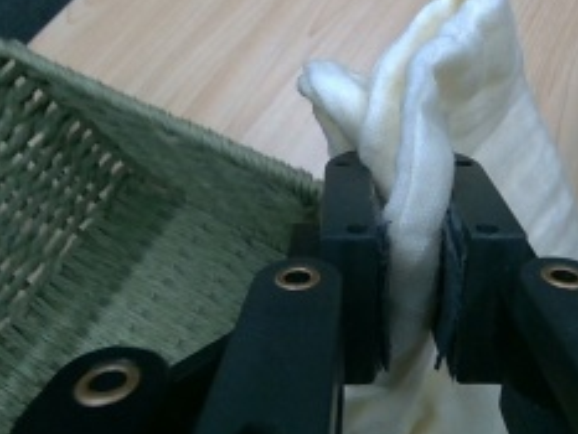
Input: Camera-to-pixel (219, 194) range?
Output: 258 millimetres
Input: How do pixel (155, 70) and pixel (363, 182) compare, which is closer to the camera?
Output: pixel (363, 182)
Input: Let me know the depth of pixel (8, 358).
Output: 304 millimetres
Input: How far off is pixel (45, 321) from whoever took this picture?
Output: 309 millimetres
